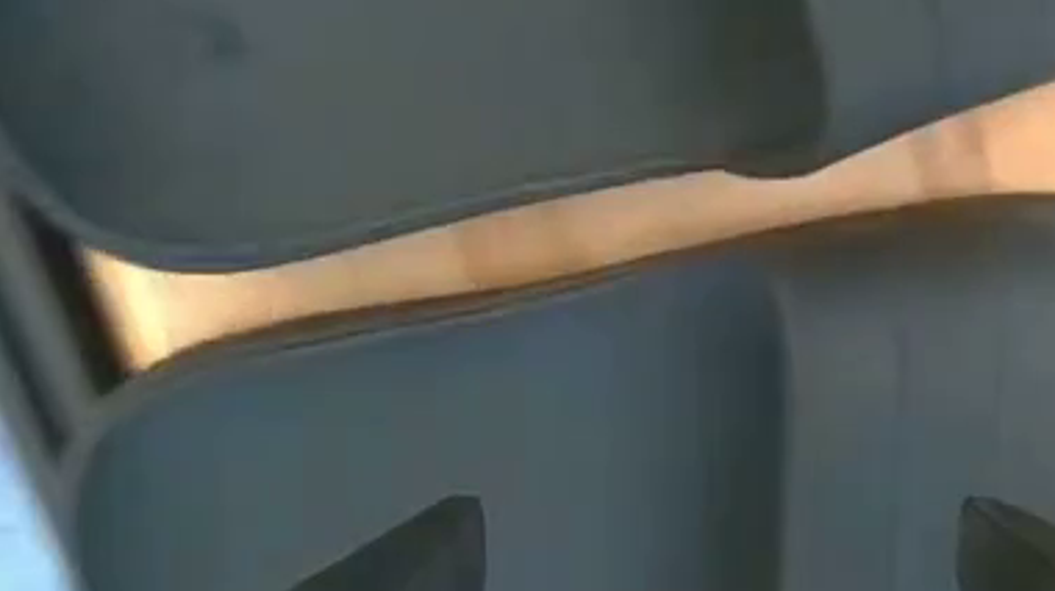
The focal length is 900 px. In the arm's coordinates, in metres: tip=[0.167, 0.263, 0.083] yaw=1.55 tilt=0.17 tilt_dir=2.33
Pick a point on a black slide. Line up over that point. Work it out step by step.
Black slide: at (723, 420)
Going straight down, the gripper lands at: (655, 372)
Gap right in the image ≈ 0.014 m
Gap up in the image ≈ -0.011 m
Image right, in the arm's axes = (cos(yaw), sin(yaw)) = (cos(1.55), sin(1.55)) = (0.021, 1.000)
Image up, in the arm's axes = (-sin(yaw), cos(yaw)) = (-1.000, 0.021)
Move = gap right * image right + gap up * image up = 0.014 * (0.021, 1.000) + (-0.011) * (-1.000, 0.021) = (0.011, 0.014) m
New position = tip + move = (0.167, 0.263) + (0.011, 0.014) = (0.178, 0.277) m
Length of the move = sqrt(0.011^2 + 0.014^2) = 0.018 m
Already lined up (within 0.02 m)? 0.018 < 0.02, so yes
